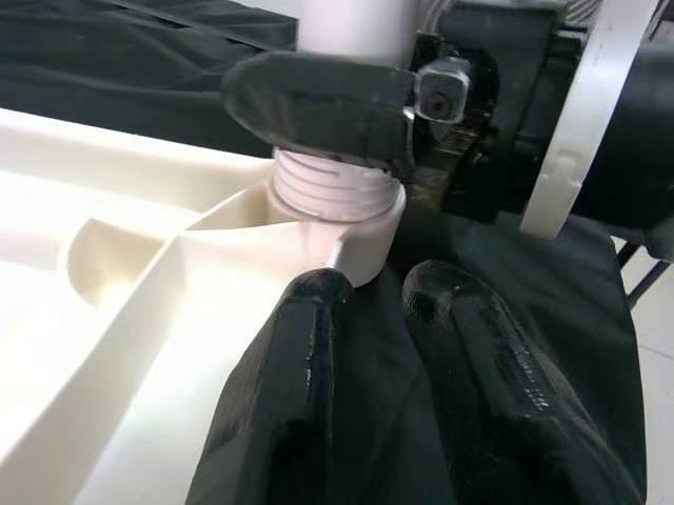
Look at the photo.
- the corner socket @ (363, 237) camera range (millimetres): 138
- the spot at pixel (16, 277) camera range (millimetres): 141
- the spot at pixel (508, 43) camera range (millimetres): 94
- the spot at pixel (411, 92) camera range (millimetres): 95
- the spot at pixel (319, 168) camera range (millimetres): 125
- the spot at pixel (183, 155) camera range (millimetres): 148
